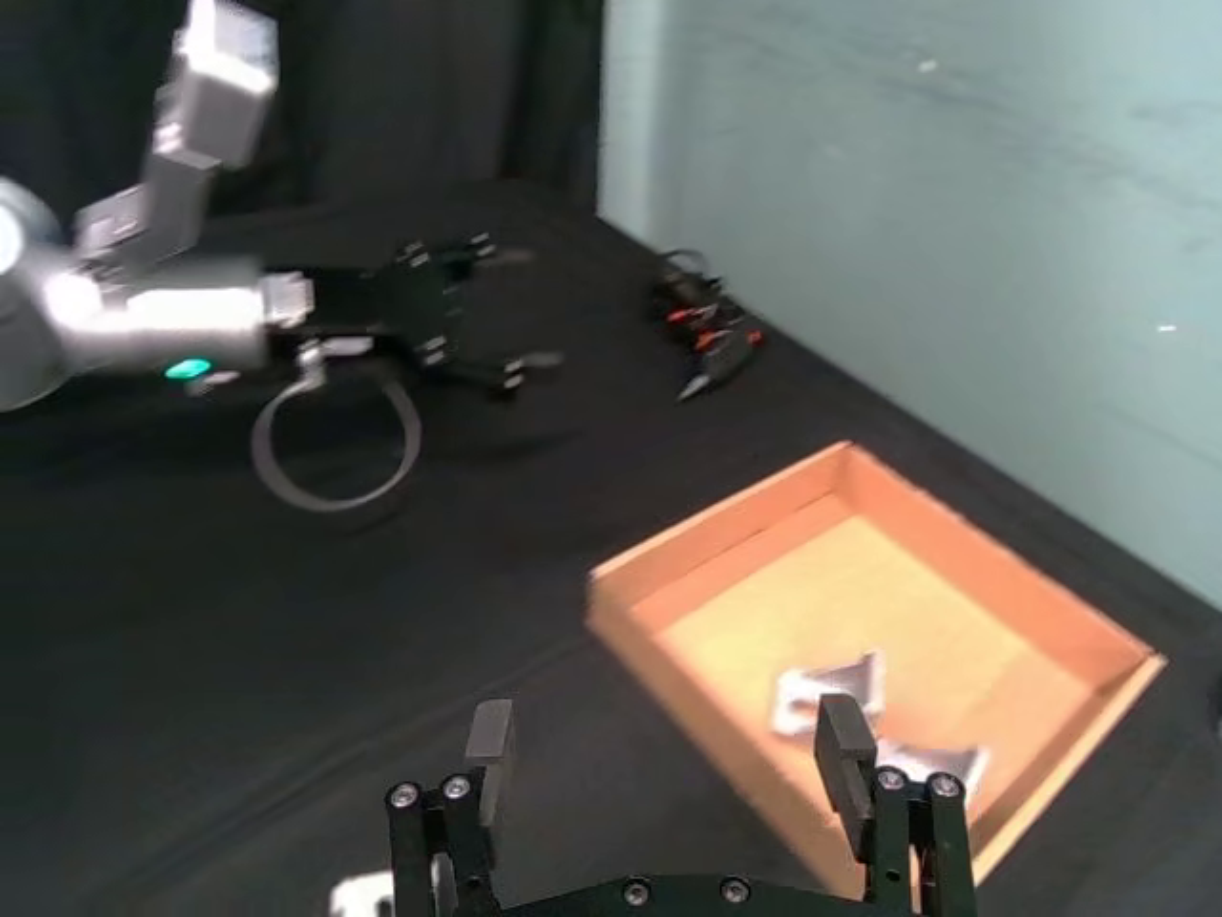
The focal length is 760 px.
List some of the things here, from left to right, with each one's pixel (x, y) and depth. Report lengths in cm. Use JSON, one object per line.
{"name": "black orange tool", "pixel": [718, 335], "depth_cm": 58.8}
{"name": "white plastic piece", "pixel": [799, 690], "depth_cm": 36.5}
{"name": "orange wooden tray", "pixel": [833, 558], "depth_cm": 44.6}
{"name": "white plastic piece", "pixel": [919, 765], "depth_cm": 33.0}

